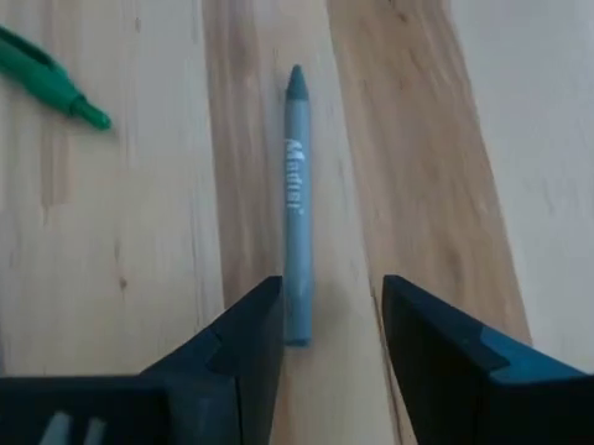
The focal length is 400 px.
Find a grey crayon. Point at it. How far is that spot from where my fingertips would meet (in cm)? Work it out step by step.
Where the fingertips would meet: at (338, 291), depth ≈ 10.9 cm
Grey crayon: at (295, 203), depth ≈ 12.1 cm
Forward = object depth - fingertip depth = 12.1 - 10.9 = 1.2 cm
Right of the fingertips ≈ -1.2 cm
Down from the fingertips ≈ -2.4 cm
Straight-line distance = sqrt(forward^2 + right^2 + down^2) = sqrt(1.2^2 + (-1.2)^2 + (-2.4)^2) = 2.9 cm
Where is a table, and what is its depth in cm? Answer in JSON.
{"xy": [589, 147], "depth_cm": 12.7}
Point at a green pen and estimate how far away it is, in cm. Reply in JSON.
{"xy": [14, 61], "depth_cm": 13.0}
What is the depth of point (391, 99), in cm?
13.2
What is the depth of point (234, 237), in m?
0.123
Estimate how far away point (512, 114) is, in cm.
13.0
